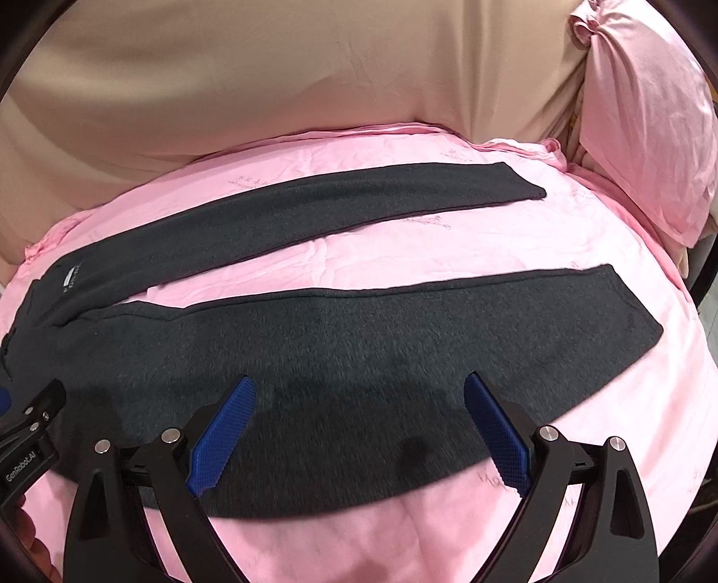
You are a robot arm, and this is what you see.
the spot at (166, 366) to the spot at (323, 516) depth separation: 55 millimetres
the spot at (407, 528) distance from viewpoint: 108 millimetres
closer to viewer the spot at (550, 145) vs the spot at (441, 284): The spot at (441, 284)
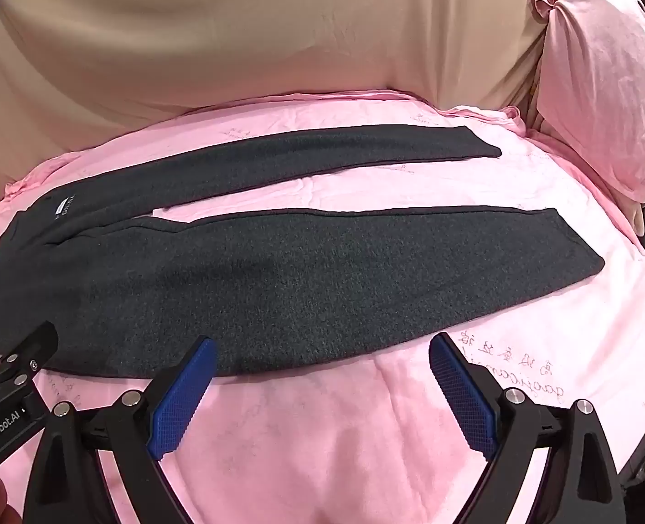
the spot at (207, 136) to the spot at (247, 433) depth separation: 293 millimetres
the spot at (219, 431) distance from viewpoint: 139 millimetres
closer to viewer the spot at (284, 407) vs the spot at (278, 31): The spot at (284, 407)
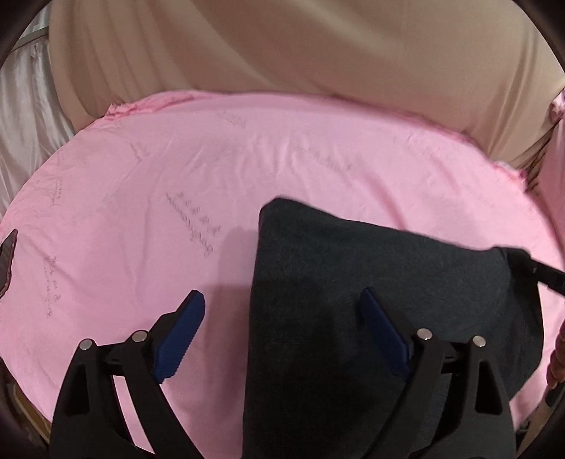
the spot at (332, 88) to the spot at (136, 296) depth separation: 245 millimetres
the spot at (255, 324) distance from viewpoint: 133 millimetres
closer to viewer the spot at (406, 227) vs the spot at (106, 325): The spot at (106, 325)
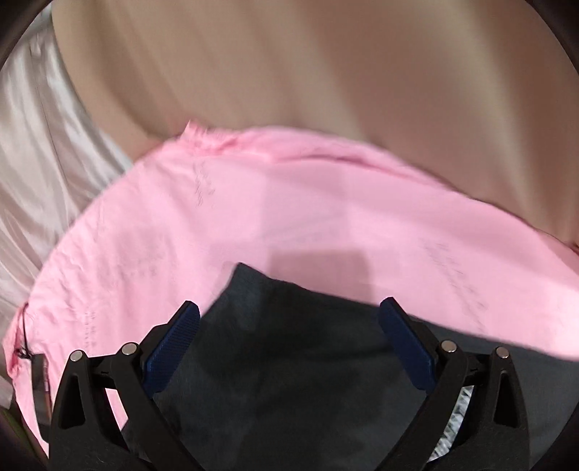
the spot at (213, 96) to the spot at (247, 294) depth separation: 50 millimetres
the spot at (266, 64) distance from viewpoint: 181 millimetres
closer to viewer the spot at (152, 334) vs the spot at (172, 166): The spot at (152, 334)
